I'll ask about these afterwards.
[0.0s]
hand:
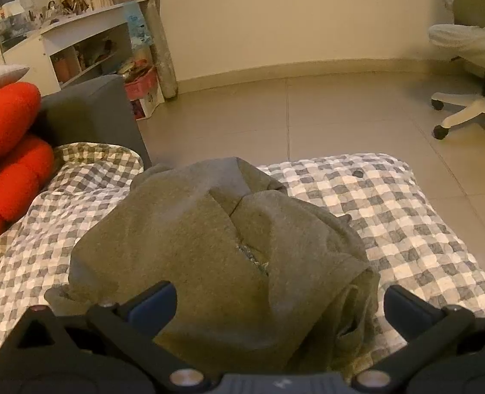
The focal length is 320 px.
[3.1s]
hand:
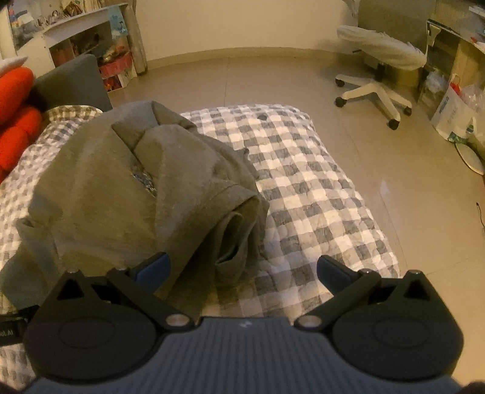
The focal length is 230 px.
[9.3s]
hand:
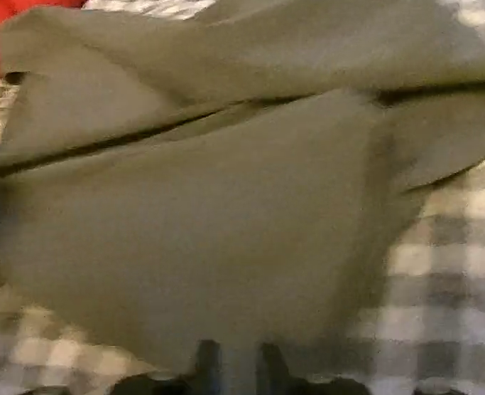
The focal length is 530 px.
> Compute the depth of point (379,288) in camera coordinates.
20 cm
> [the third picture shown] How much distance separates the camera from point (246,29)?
26 cm
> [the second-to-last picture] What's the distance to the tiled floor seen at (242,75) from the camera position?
129 cm
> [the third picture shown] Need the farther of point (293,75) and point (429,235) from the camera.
Point (293,75)
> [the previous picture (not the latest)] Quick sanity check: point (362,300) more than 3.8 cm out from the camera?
Yes
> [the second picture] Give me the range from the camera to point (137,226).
16 cm
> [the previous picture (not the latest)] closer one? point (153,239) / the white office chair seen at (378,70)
Point (153,239)
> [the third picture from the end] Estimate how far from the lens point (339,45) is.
169 cm
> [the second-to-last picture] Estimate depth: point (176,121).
23 cm
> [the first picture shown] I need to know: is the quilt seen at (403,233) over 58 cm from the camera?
No
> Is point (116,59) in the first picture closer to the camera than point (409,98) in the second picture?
No
